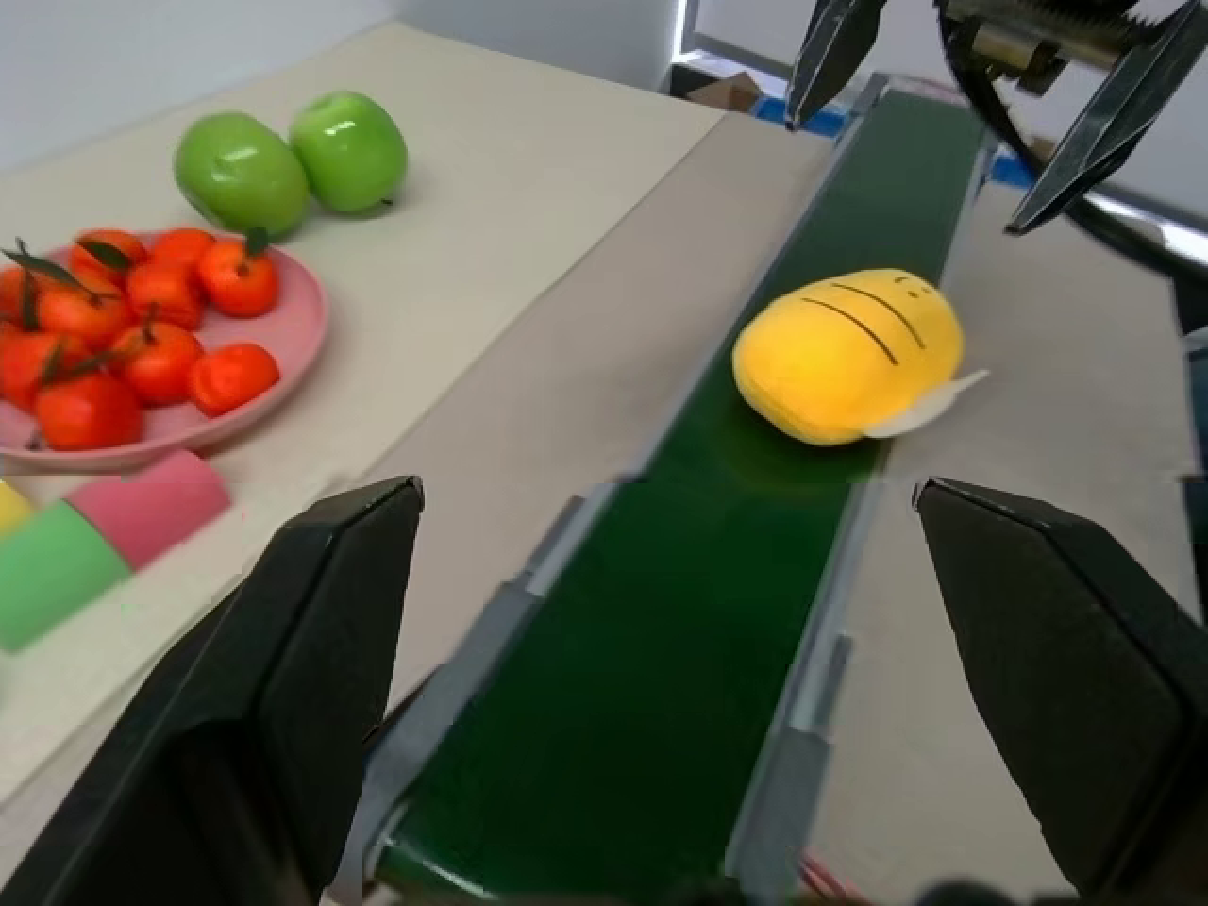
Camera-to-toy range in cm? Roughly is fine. 28
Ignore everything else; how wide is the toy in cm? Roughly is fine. 6
